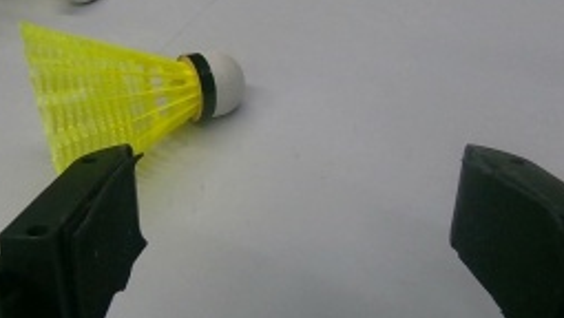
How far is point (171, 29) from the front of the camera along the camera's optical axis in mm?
258

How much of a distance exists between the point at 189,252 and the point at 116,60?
0.068 metres

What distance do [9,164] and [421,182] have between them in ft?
0.538

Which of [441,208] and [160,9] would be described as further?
[160,9]

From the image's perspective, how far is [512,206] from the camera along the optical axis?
3.28 inches

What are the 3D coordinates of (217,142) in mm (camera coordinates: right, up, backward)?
(-25, 7, -187)

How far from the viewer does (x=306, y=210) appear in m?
0.157

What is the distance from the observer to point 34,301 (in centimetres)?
6.6

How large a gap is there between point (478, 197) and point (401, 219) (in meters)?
0.058

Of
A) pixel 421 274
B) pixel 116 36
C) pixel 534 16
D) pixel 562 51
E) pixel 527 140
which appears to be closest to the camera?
pixel 421 274

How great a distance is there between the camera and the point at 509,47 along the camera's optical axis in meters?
0.205

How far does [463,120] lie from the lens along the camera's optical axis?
177mm

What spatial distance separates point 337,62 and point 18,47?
18.8 centimetres

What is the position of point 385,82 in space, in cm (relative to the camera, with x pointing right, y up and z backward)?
(4.2, 3.1, -19.9)

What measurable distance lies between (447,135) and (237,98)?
0.080m

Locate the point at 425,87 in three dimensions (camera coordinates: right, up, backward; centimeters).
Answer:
(5.7, 2.9, -19.4)

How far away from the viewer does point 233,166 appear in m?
0.176

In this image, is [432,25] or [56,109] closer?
[56,109]

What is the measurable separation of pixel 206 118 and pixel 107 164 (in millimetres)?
100

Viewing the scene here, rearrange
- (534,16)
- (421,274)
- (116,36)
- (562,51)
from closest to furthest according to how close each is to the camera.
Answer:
(421,274), (562,51), (534,16), (116,36)

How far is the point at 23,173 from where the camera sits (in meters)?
0.191

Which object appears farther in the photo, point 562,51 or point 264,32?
point 264,32

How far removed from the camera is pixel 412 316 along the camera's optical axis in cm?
12.8
